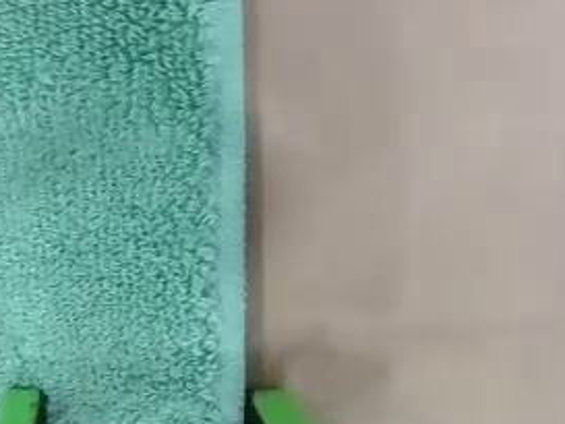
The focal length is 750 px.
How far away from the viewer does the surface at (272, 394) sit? 142 millimetres.
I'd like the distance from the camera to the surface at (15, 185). 130 millimetres.
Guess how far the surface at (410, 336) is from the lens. 147 millimetres.
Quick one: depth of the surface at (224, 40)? 125 millimetres.
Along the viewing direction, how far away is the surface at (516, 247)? 142 millimetres.
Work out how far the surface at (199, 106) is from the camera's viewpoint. 128 millimetres.
